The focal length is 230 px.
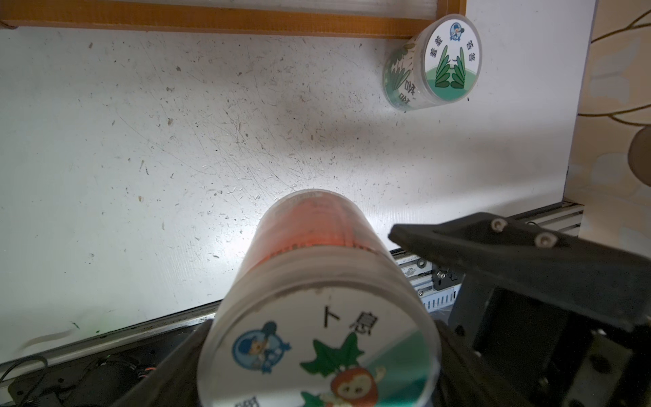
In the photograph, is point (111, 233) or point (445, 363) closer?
point (445, 363)

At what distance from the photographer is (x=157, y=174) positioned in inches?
10.71

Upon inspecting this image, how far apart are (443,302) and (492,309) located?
15.03 inches

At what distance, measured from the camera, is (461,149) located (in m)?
0.387

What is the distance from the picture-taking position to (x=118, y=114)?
24.9cm

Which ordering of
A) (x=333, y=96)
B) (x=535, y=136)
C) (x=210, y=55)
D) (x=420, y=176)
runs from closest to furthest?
(x=210, y=55) < (x=333, y=96) < (x=420, y=176) < (x=535, y=136)

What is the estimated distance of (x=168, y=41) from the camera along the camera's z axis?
246mm

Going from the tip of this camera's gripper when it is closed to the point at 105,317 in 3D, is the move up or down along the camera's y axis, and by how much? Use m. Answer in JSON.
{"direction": "down", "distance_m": 0.088}

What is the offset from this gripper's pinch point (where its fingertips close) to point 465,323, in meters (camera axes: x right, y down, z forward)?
(0.081, 0.014, 0.036)

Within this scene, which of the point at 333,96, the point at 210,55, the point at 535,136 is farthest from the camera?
the point at 535,136

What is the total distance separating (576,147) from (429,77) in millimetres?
524

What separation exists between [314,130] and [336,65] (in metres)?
0.083

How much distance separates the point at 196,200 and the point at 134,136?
9.2cm

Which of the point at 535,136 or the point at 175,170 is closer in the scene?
the point at 175,170

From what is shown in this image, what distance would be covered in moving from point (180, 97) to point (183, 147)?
5.2cm

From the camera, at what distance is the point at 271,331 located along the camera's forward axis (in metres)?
0.067

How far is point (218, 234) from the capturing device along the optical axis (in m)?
0.308

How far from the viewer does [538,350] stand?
102mm

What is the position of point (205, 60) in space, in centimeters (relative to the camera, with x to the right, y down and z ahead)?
(-13.6, -15.3, 26.0)

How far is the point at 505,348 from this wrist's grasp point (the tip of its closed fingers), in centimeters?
9.5

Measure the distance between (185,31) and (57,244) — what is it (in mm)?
269

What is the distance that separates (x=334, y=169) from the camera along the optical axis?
1.090 ft

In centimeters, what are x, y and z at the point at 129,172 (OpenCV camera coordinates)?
(-22.8, -3.4, 26.4)

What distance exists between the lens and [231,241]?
0.315m

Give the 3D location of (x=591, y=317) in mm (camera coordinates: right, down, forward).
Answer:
(100, 40, 85)

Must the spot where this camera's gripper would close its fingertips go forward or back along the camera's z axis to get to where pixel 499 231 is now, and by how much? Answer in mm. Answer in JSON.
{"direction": "forward", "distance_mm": 25}

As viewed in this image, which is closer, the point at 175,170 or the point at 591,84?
the point at 175,170
